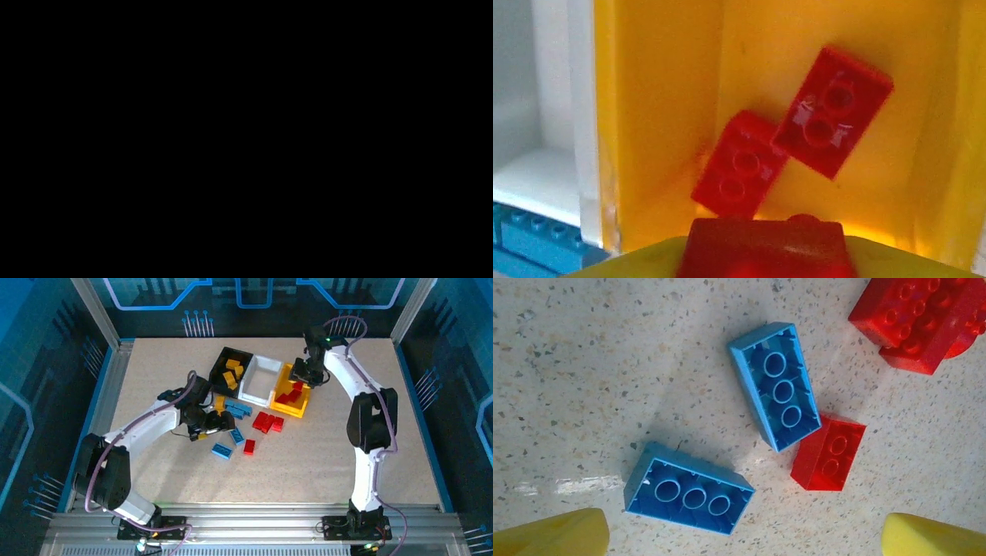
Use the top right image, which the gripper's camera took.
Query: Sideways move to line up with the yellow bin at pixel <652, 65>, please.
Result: Left 0.040 meters.
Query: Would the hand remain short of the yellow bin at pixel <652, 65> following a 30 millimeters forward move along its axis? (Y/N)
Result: Y.
